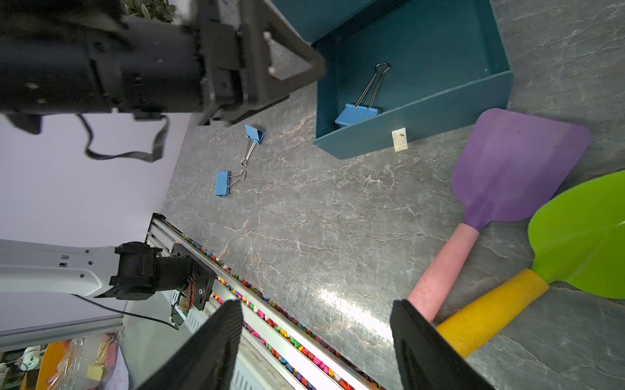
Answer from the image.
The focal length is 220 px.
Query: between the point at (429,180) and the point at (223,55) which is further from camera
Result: point at (429,180)
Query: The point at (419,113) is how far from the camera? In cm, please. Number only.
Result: 20.6
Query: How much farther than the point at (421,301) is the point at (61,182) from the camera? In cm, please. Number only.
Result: 32.8
